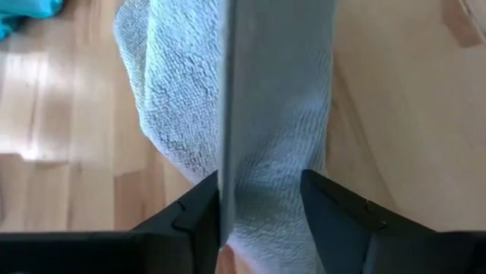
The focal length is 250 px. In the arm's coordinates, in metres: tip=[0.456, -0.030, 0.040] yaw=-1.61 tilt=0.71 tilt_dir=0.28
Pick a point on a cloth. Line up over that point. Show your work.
Cloth: pixel (266, 129)
Spot straight below the gripper: (271, 184)
Gap right in the image ≈ 0.000 m
Gap up in the image ≈ 0.026 m
Image right, in the arm's axes = (cos(yaw), sin(yaw)) = (cos(-1.61), sin(-1.61)) = (-0.039, -0.999)
Image up, in the arm's axes = (-sin(yaw), cos(yaw)) = (0.999, -0.039)
Move = gap right · image right + gap up · image up = 0.000 · (-0.039, -0.999) + 0.026 · (0.999, -0.039) = (0.026, -0.001) m
Target = tip + move = (0.456, -0.030) + (0.026, -0.001) = (0.482, -0.031) m
Distance to move = √(0.026² + (-0.001)²) = 0.026 m
Lined up before moving (within 0.02 m)? 0.026 ≥ 0.02, so no
